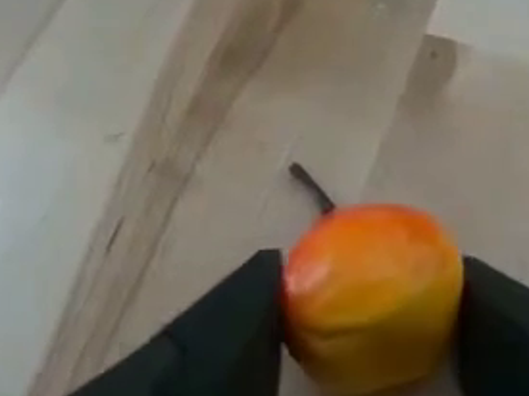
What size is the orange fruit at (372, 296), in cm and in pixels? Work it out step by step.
True size ~ 2.8 cm
Edge pixels: (372, 204), (372, 391)
Size in the image = 391 - 204 = 187 px
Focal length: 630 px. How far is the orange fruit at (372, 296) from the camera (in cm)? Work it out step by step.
Depth = focal length * true size / size in the image = 630 * 2.8 / 187 = 9.4 cm
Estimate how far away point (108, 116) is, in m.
0.137
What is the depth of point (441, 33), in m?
0.135
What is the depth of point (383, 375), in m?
0.093
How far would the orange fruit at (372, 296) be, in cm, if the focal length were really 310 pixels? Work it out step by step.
Depth = focal length * true size / size in the image = 310 * 2.8 / 187 = 4.6 cm
